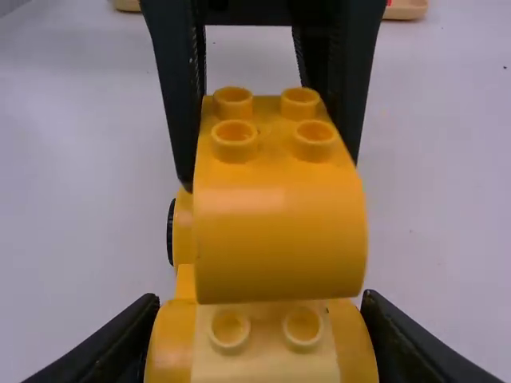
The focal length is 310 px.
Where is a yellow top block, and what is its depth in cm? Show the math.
Position in the image: (279, 215)
Opposite edges: (193, 196), (362, 190)
Apparent size = sqrt((362 - 193)^2 + (196 - 190)^2) = 169 px
Physical size: about 3.2 cm
Depth = focal length * physical size / apparent size = 310 * 3.2 / 169 = 5.9 cm
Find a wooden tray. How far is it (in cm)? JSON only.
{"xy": [393, 13], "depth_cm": 35.3}
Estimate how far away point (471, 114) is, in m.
0.22
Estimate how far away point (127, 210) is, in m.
0.15
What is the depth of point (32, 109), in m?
0.21
